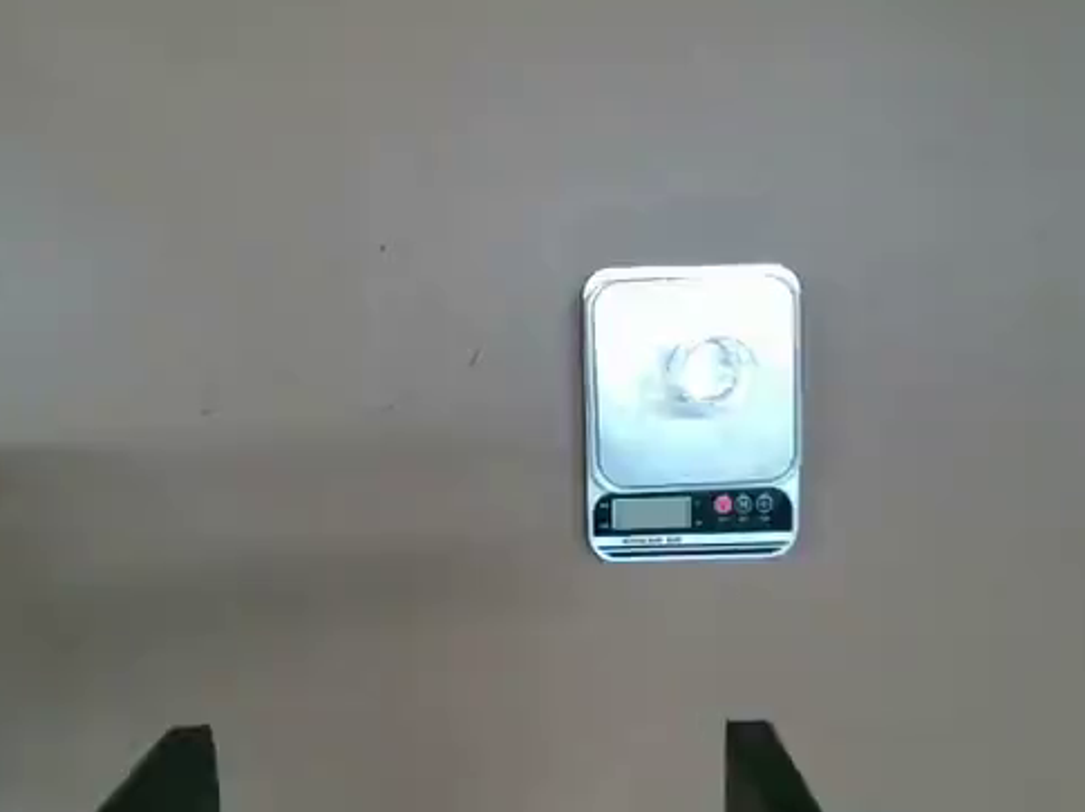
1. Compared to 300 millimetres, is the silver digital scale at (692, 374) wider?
No
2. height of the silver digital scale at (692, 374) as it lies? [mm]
32
